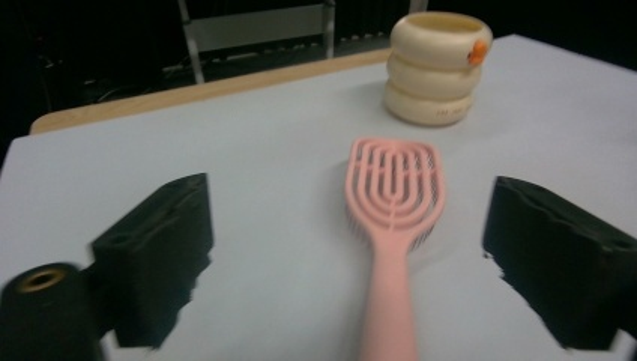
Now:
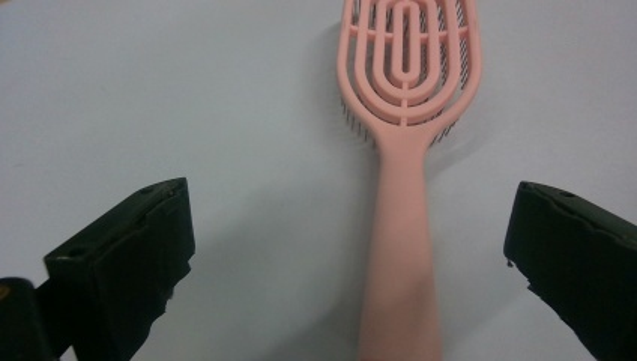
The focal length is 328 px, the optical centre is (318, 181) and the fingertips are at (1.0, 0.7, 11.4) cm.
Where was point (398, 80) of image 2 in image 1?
[388, 199]
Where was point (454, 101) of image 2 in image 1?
[428, 214]
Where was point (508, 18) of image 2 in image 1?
[465, 170]
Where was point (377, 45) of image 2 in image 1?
[373, 176]
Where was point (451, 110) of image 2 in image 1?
[425, 221]
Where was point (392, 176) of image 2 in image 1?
[383, 263]
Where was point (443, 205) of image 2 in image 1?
[422, 295]
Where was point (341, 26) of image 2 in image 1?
[349, 162]
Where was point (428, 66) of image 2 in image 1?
[409, 192]
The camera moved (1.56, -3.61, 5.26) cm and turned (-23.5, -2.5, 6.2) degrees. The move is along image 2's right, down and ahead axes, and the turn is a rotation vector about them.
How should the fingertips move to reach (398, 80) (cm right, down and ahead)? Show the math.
Match in image 1: (388, 199)
Lens distortion: small
With the camera's turn undone = (388, 199) rotated by (23.5, 2.5, -6.2) degrees = (403, 49)
Disparity in y = 49 − 80 = -31 px
Pixels from centre = 49 − 181 = -132 px
Depth = (focal length × move down − pixels from centre × move ahead) / disparity = (328 × (-3.61) − (-132) × 5.26) / (-31) = (-1184.08 − (-694.32)) / (-31) = -489.76 / (-31) = 15.8 cm
Right of the camera = (x − centre x) × depth / focal length = (398 − 318) × 15.8 / 328 = 3.9 cm
Down from the camera = (y − centre y) × depth / focal length = (80 − 181) × 15.8 / 328 = -4.9 cm
Offset = (right, down, depth) − fingertips = (3.9, -4.9, 15.8) − (1.0, 0.7, 11.4) = (2.9, -5.6, 4.4) cm
Would the fingertips close on that exact spot? no
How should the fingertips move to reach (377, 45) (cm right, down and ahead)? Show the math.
Match in image 1: (373, 176)
Lens distortion: small
With the camera's turn undone = (373, 176) rotated by (23.5, 2.5, -6.2) degrees = (386, 24)
Disparity in y = 24 − 45 = -21 px
Pixels from centre = 24 − 181 = -157 px
Depth = (focal length × move down − pixels from centre × move ahead) / disparity = (328 × (-3.61) − (-157) × 5.26) / (-21) = (-1184.08 − (-825.82)) / (-21) = -358.26 / (-21) = 17.1 cm
Right of the camera = (x − centre x) × depth / focal length = (377 − 318) × 17.1 / 328 = 3.1 cm
Down from the camera = (y − centre y) × depth / focal length = (45 − 181) × 17.1 / 328 = -7.1 cm
Offset = (right, down, depth) − fingertips = (3.1, -7.1, 17.1) − (1.0, 0.7, 11.4) = (2.1, -7.8, 5.7) cm
Would the fingertips close on that exact spot? no
